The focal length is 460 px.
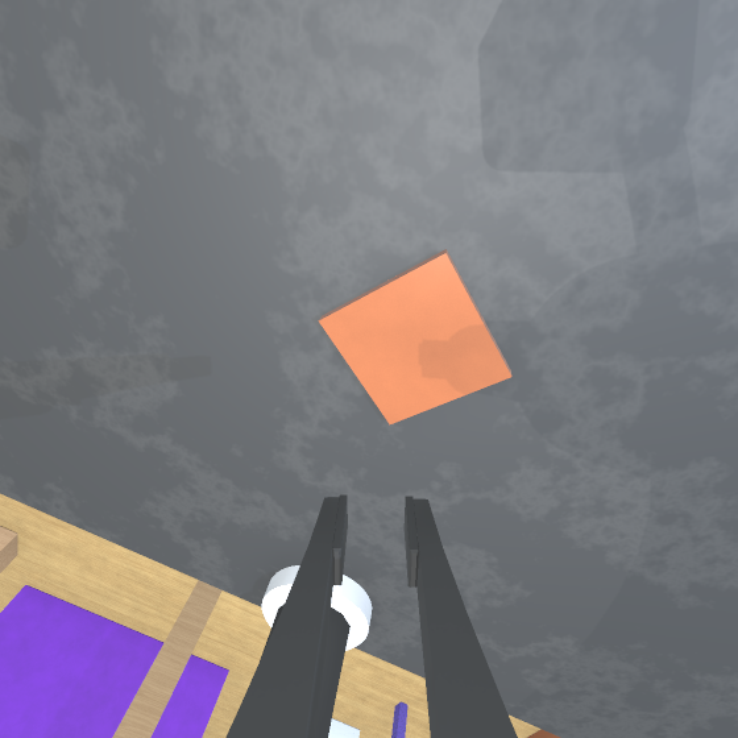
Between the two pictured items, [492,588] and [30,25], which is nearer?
[30,25]

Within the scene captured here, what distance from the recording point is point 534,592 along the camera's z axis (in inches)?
13.31

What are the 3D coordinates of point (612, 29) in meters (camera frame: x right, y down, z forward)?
(0.091, -0.127, 0.173)

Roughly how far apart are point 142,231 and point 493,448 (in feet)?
0.768

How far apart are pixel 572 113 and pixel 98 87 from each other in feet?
0.698

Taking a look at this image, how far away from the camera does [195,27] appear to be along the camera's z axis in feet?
0.641

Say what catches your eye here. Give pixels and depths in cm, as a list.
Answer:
- tile (417,340): 24.4 cm

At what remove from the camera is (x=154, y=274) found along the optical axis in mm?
259

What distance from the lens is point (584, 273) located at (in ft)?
0.717

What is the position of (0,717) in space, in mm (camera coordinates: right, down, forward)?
(-1164, 1102, 1453)

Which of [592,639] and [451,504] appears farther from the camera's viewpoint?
[592,639]

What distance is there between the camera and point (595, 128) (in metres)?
0.189

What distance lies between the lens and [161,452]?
0.332 metres

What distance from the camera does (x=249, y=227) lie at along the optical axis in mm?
236

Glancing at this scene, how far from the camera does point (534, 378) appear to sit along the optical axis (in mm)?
251

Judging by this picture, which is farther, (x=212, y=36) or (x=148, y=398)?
(x=148, y=398)

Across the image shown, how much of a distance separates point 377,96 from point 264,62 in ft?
0.167

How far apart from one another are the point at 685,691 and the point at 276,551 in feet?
1.131
